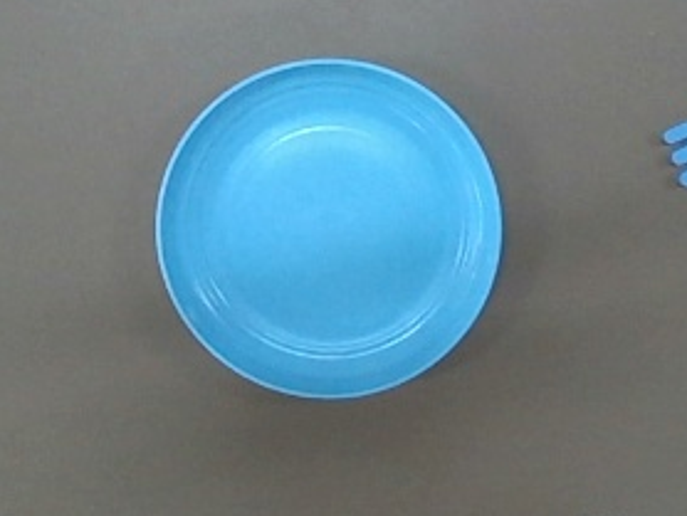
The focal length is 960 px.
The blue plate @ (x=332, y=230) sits 56.7 cm from the camera.
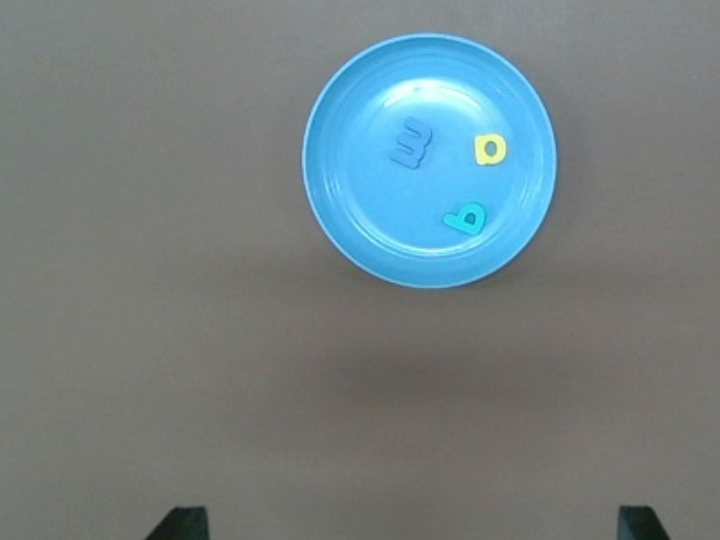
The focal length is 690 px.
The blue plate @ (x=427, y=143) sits 55.3 cm from the camera.
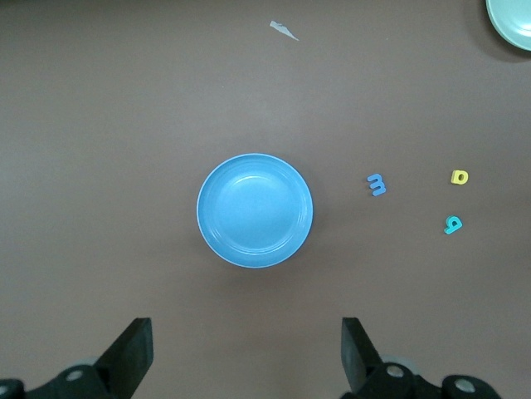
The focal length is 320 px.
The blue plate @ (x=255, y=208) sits 56.5 cm from the camera.
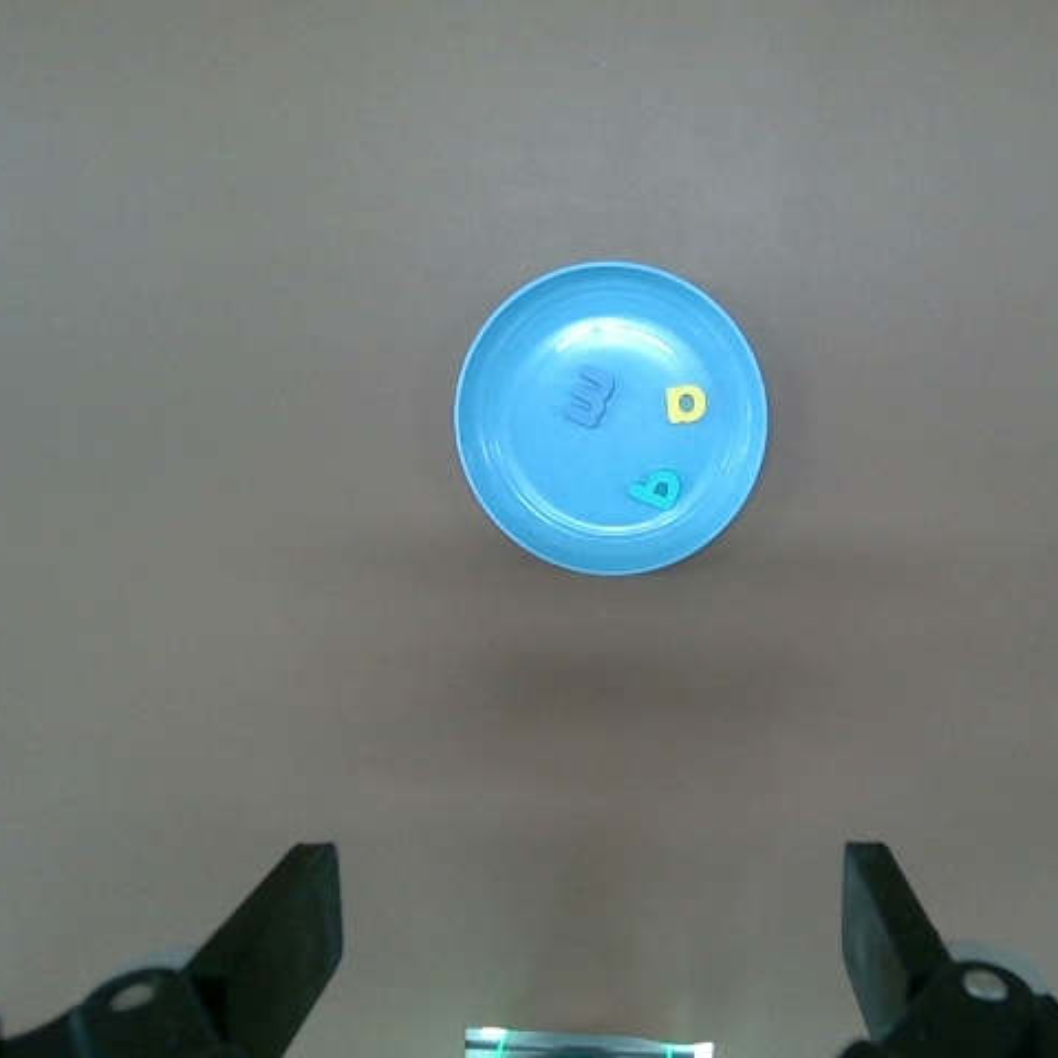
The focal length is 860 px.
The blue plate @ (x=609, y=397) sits 55.5 cm from the camera.
